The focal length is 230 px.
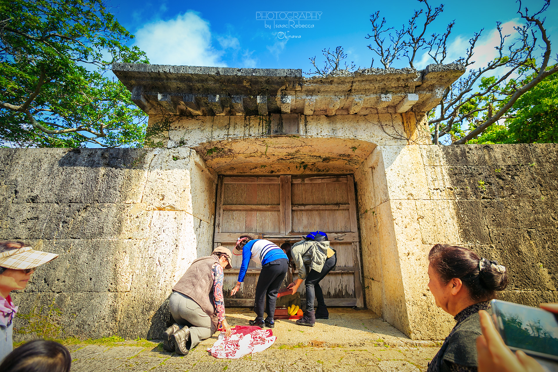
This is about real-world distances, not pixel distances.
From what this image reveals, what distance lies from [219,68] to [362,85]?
7.01 ft

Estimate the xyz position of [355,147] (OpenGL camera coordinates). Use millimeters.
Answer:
(1339, 681, -4109)

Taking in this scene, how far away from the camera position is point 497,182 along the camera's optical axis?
350 centimetres

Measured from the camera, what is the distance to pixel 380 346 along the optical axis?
9.52 feet

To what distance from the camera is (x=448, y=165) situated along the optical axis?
11.8ft

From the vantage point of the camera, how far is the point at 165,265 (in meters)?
3.30

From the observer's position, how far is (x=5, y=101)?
7543 millimetres

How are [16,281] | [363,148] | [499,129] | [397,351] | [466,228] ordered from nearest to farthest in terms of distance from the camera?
[16,281] < [397,351] < [466,228] < [363,148] < [499,129]

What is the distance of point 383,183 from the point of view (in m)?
3.74

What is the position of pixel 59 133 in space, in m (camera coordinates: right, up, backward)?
(-7.92, 1.90, -8.45)

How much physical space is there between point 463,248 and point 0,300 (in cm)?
275

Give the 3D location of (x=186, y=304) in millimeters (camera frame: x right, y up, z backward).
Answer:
(-1135, -1451, -2861)

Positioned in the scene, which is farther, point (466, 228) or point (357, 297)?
point (357, 297)

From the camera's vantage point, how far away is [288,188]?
5.06 meters

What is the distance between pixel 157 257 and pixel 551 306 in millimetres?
3719

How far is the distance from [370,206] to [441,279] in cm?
295

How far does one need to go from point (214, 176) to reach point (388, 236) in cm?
349

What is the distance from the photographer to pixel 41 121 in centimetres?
857

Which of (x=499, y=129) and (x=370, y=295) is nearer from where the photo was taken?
(x=370, y=295)

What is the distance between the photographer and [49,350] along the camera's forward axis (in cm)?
101

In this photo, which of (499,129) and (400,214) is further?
(499,129)

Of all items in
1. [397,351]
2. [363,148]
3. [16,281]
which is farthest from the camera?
[363,148]

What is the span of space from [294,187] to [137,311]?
11.2 ft
